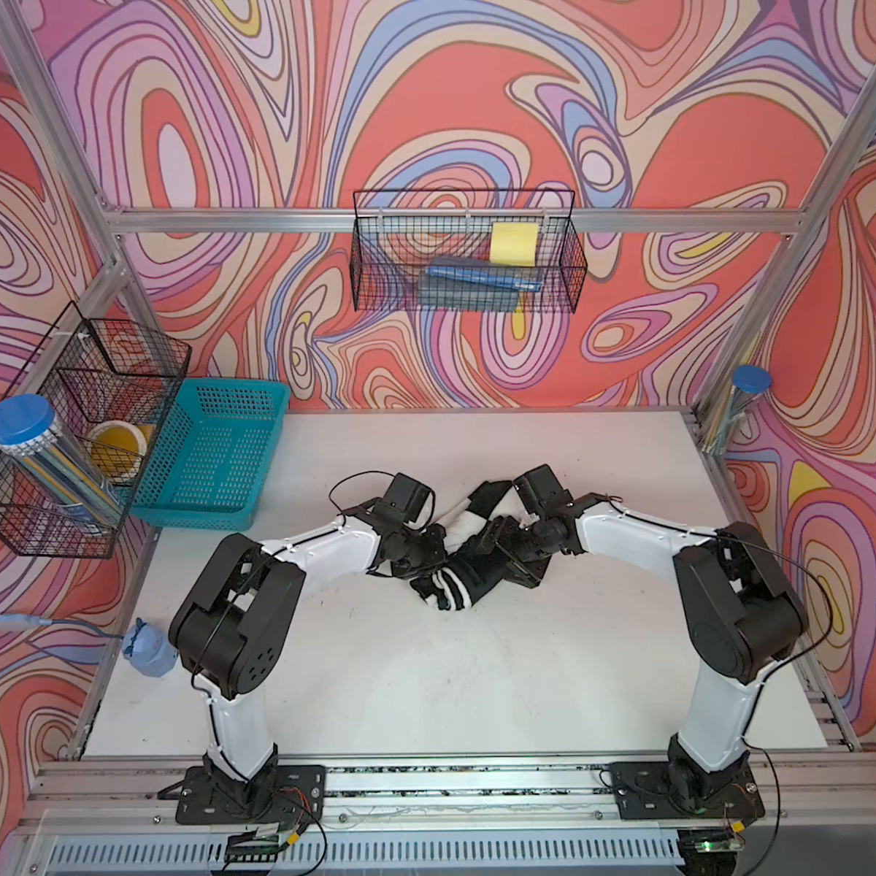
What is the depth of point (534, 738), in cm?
81.4
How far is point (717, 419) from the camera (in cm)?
111.9
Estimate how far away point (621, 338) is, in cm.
113.0
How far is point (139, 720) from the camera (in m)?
0.82
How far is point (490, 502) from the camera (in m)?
0.96
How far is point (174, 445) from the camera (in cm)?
111.5
